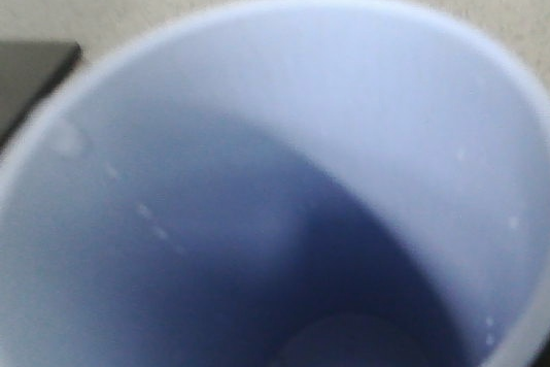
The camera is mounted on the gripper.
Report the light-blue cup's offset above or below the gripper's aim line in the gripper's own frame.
A correction of 21 millimeters up.
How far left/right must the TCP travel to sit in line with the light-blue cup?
11 millimeters left, roughly.
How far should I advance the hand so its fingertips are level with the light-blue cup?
The light-blue cup is 20 millimeters ahead.
